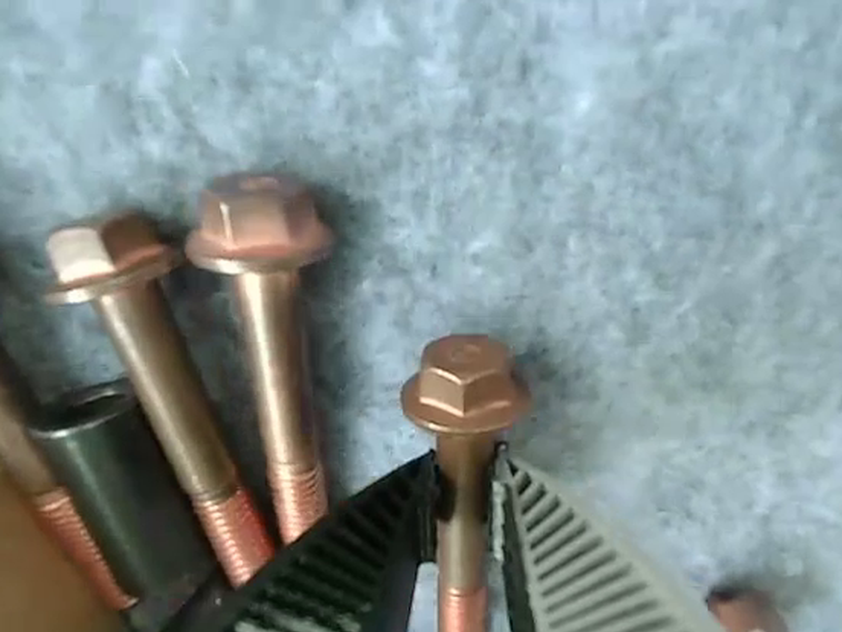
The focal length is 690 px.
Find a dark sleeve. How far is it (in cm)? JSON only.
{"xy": [107, 475], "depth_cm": 11.7}
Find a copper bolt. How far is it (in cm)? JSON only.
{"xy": [465, 390], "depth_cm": 10.2}
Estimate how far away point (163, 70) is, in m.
0.10
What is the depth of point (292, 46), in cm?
9.7
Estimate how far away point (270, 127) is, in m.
0.10
